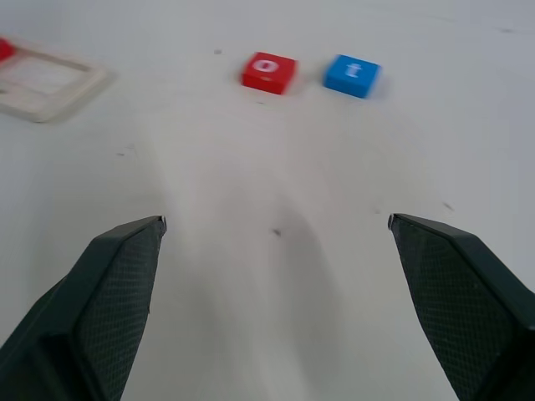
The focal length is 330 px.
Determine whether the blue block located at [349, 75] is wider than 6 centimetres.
nope
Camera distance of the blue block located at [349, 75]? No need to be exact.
22 centimetres
